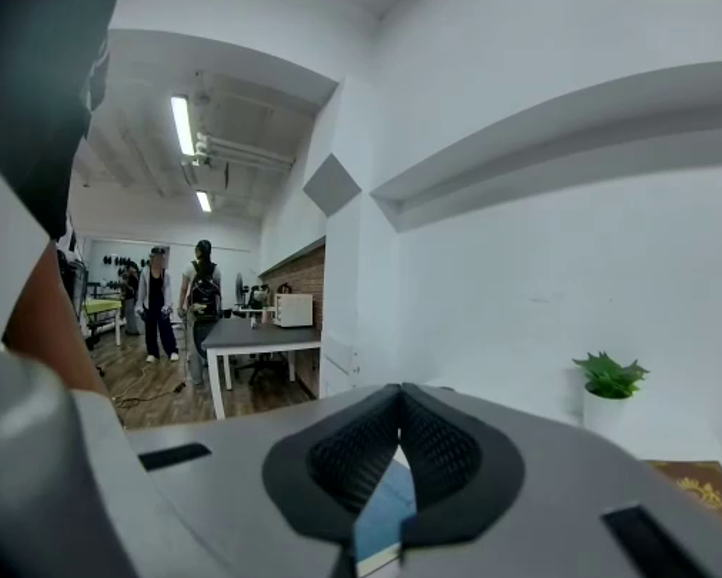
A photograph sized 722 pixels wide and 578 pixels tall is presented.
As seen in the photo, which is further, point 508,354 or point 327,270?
point 327,270

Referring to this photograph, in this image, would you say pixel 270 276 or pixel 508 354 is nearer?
pixel 508 354

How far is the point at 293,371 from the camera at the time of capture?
233.1 centimetres

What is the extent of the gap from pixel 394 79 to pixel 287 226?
195.7 cm

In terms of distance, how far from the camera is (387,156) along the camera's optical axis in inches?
29.45

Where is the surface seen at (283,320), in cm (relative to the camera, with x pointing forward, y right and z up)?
(164.8, -59.8, -24.0)

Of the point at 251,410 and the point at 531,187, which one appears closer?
the point at 531,187

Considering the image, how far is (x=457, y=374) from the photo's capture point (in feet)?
2.095

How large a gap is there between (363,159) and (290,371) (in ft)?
7.342

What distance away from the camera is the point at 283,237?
2.577m

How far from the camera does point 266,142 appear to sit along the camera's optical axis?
2.542 meters

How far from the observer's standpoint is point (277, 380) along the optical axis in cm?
236.1

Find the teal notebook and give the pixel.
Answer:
[384, 505]

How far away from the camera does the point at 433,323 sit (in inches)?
28.97

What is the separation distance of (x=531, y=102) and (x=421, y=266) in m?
0.617

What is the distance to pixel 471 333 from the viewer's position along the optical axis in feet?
1.966

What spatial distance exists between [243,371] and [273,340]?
5.596 feet

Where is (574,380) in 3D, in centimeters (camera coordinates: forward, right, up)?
(33.8, 48.9, -22.8)
